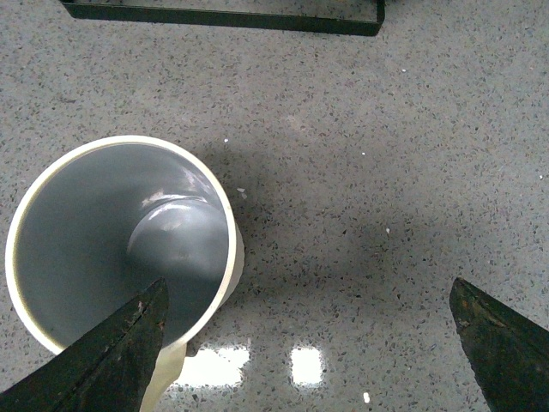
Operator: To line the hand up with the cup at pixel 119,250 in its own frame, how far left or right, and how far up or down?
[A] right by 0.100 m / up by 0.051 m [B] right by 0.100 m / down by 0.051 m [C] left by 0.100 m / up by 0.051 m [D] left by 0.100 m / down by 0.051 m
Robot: D
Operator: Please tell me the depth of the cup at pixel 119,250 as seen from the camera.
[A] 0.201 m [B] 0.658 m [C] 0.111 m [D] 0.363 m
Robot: A
